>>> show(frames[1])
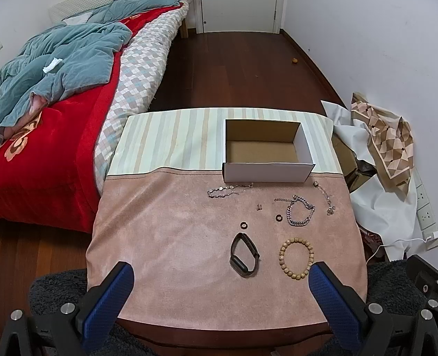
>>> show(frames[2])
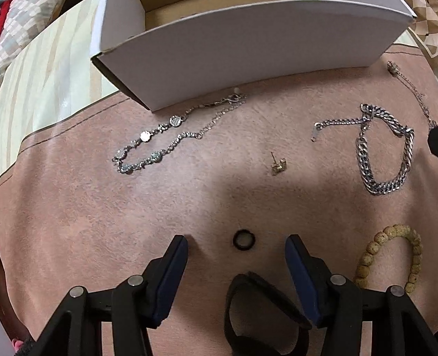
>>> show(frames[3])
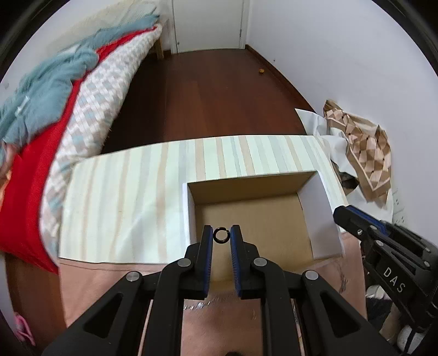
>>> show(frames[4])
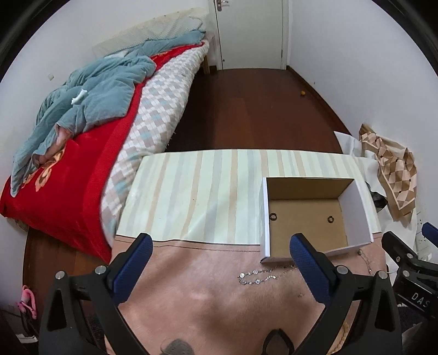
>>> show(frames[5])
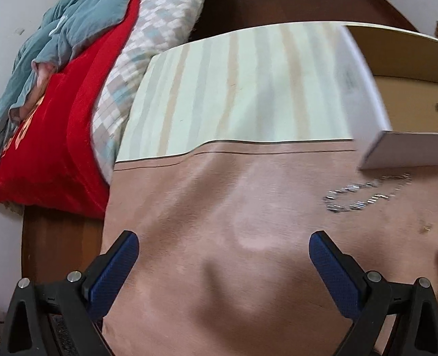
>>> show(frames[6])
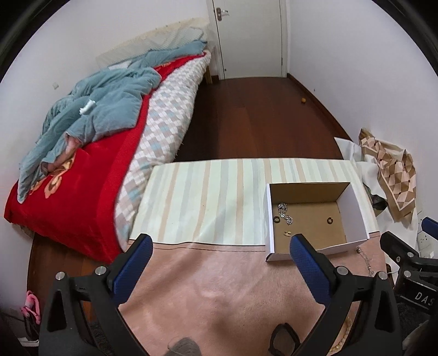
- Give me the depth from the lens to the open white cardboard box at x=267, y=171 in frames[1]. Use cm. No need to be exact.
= 42
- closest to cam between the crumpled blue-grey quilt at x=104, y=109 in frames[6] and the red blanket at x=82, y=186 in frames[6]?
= red blanket
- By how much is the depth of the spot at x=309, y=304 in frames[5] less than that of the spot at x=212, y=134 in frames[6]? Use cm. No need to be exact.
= 107
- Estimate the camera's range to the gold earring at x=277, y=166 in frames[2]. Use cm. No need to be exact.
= 13
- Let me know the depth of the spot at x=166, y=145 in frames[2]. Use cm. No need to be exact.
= 14
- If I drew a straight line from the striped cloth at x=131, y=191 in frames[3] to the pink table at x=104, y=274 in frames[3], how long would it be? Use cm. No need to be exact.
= 15
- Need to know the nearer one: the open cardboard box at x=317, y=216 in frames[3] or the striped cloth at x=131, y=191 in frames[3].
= open cardboard box
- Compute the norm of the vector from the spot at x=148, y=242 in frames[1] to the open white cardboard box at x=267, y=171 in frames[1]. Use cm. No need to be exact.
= 28
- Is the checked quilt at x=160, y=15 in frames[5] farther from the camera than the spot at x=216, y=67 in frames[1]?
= no
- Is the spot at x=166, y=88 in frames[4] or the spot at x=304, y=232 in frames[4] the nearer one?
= spot at x=304, y=232 in frames[4]
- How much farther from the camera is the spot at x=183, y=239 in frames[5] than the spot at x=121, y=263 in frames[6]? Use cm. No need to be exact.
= 12
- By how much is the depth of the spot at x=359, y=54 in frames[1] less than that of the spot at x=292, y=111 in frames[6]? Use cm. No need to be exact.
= 44
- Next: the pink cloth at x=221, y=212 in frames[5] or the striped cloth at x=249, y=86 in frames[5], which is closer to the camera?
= pink cloth
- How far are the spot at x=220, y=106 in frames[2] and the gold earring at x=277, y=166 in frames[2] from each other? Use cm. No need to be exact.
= 5
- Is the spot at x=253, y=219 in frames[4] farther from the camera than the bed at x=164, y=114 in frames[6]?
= no
